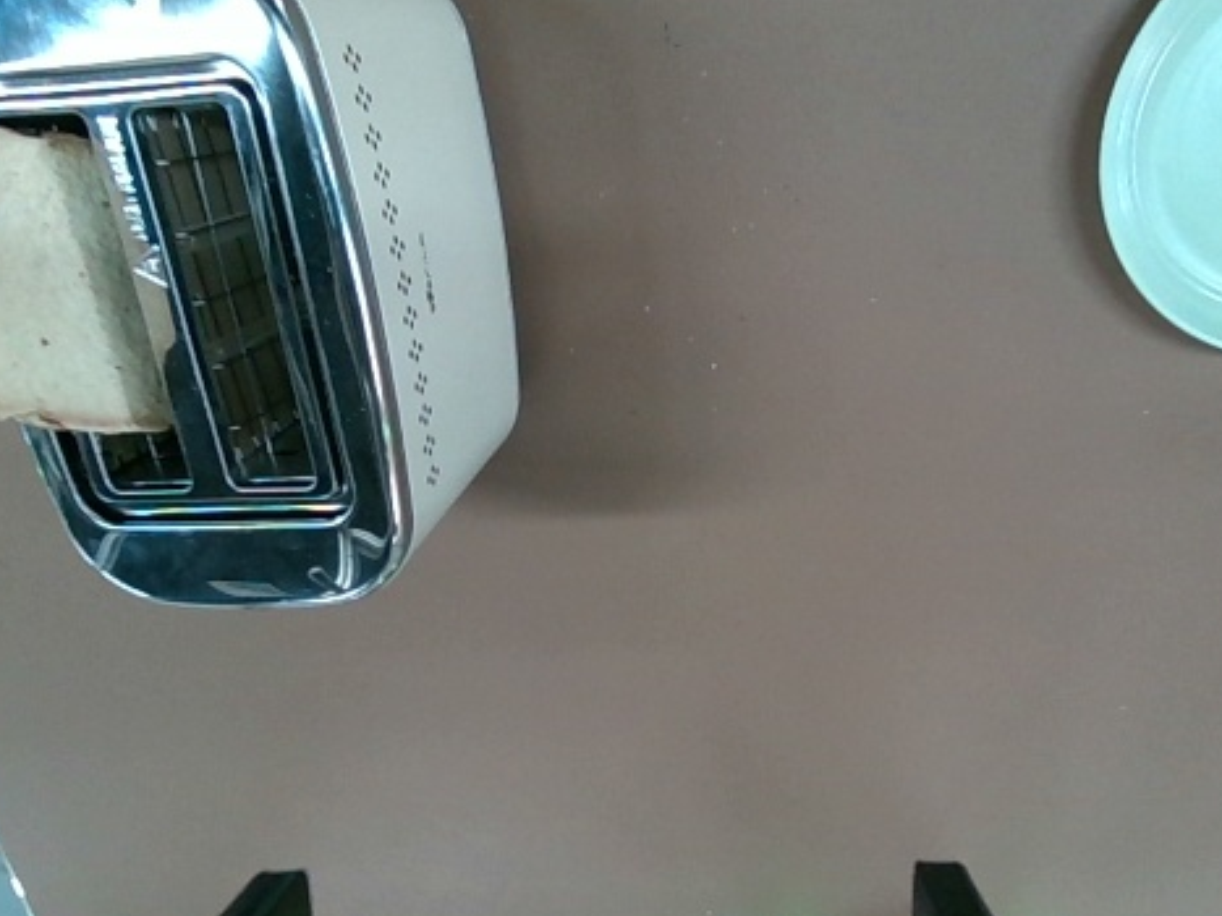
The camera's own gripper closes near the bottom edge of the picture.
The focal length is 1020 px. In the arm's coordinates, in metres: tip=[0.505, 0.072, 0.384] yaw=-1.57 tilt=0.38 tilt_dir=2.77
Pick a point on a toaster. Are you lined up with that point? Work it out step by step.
Toaster: at (404, 263)
Where the gripper would land: (770, 300)
Offset right in the picture ≈ -0.131 m
Offset up in the picture ≈ 0.049 m
Picture right, in the arm's axes = (cos(yaw), sin(yaw)) = (cos(-1.57), sin(-1.57)) = (0.001, -1.000)
Picture up, in the arm's axes = (-sin(yaw), cos(yaw)) = (1.000, 0.001)
Move = offset right × picture right + offset up × picture up = -0.131 × (0.001, -1.000) + 0.049 × (1.000, 0.001) = (0.049, 0.131) m
Target = tip + move = (0.505, 0.072) + (0.049, 0.131) = (0.554, 0.203) m
Distance to move = √(0.049² + 0.131²) = 0.140 m
Lined up (within 0.02 m)? 0.140 ≥ 0.02, so no
